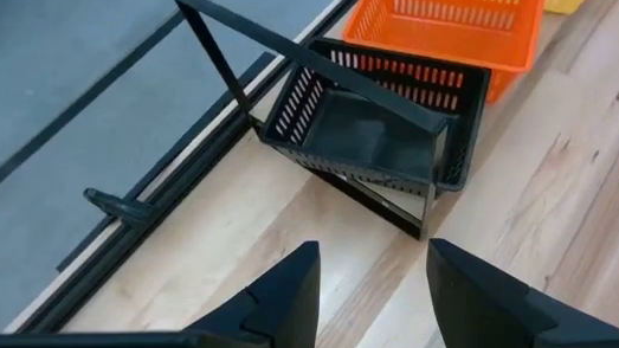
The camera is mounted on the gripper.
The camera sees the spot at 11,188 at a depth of 1.601 m.
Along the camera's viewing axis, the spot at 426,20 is 0.397 m out.
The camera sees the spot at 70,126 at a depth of 1.706 m.
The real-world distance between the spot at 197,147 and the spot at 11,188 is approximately 1.604 m.
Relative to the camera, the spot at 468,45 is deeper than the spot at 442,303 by 0.286 m.
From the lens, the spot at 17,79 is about 1.906 m away.
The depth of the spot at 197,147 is 0.409 m.
